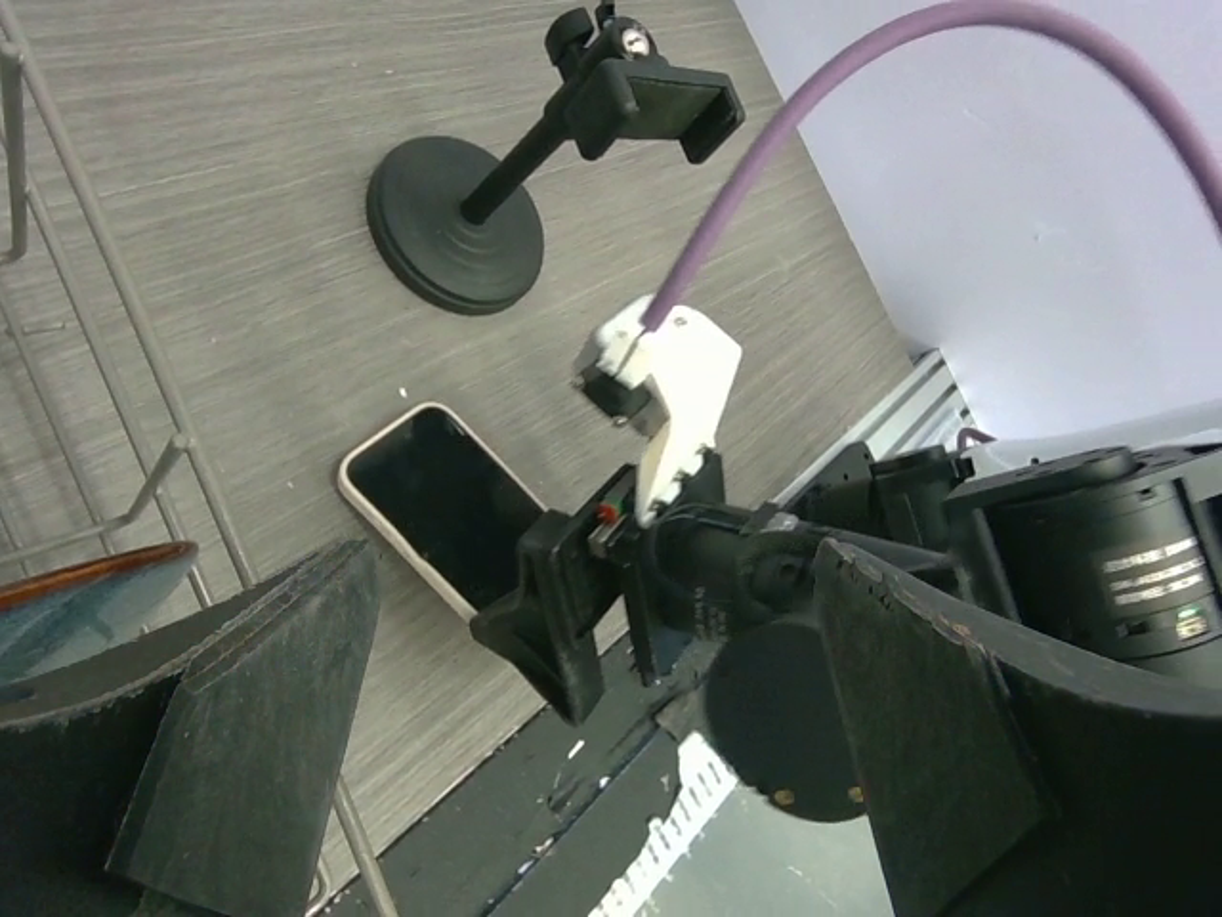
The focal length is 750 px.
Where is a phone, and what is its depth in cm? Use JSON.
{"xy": [426, 482], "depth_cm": 39.7}
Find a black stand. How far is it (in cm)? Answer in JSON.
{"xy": [455, 228], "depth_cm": 43.3}
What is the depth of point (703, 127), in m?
0.34
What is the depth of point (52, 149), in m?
0.33
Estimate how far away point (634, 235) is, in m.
0.55
